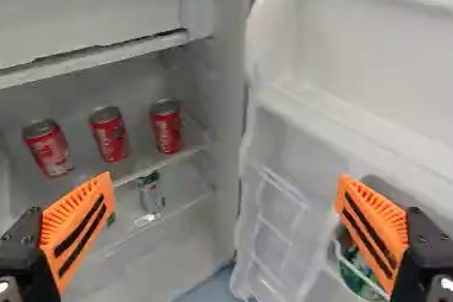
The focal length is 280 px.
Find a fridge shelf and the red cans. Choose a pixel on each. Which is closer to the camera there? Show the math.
Fridge shelf: at (138, 151), depth: about 61.7 cm
Red cans: at (107, 137), depth: about 52.6 cm
Comparison: 52.6 < 61.7
Closer: red cans
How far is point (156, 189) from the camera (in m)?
0.631
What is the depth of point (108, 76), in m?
0.693
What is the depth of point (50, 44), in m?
0.346
